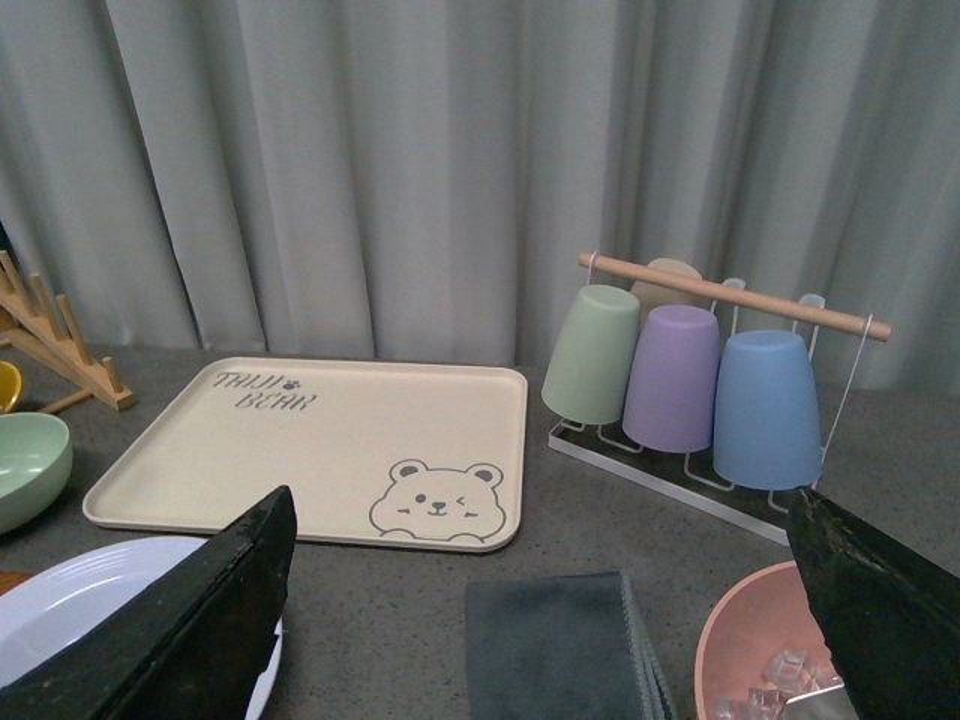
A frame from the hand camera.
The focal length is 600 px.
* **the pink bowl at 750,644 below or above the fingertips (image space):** below
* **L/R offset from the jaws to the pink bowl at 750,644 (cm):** 15 to the right
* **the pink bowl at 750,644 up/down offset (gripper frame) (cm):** 24 down
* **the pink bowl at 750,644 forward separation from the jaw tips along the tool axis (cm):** 14
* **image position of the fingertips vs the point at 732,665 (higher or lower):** higher
